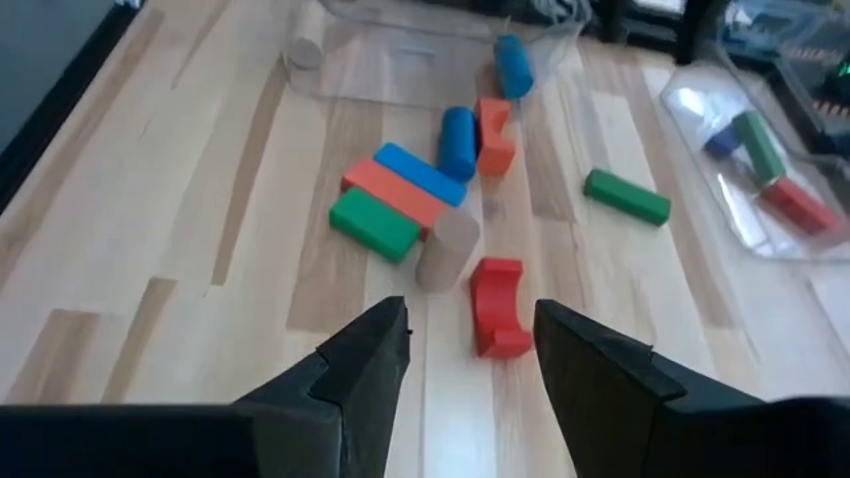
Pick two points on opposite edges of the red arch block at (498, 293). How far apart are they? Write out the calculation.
Physical span ~ 6.5 cm
Edges: (495, 258), (505, 358)
Span in the image = sqrt((505 - 495)**2 + (358 - 258)**2) = 100 px
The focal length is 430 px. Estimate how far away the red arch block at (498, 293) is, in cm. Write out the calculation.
Depth = focal length * physical span / span in the image = 430 * 6.5 / 100 = 27.9 cm
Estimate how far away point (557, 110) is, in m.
0.437
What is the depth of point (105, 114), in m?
0.323
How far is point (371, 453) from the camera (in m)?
0.077
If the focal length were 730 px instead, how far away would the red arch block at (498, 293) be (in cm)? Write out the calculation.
Depth = focal length * physical span / span in the image = 730 * 6.5 / 100 = 47.5 cm
